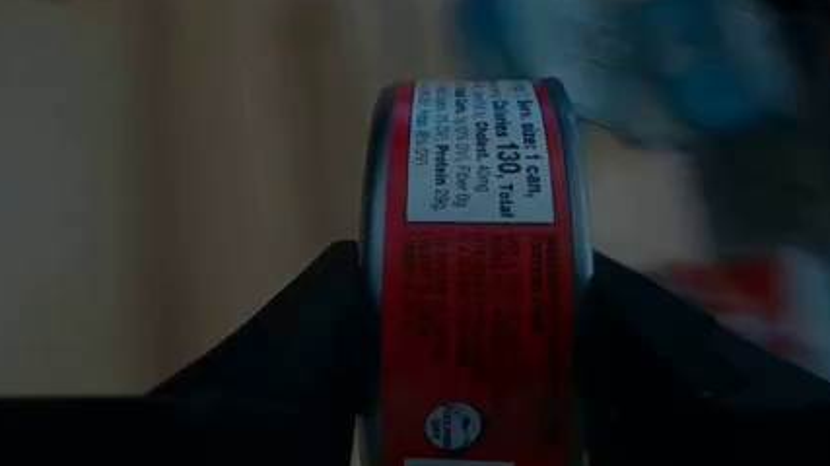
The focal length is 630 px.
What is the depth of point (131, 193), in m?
0.313
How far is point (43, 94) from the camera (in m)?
0.300
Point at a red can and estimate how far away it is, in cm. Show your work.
Location: (479, 284)
Edge pixels: (378, 295), (574, 293)
Apparent size = √((574 − 378)² + (295 − 293)²) = 196 px
True size ≈ 2.7 cm
Depth = focal length × true size ÷ apparent size = 630 × 2.7 ÷ 196 = 8.7 cm
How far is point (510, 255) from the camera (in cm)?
8.7
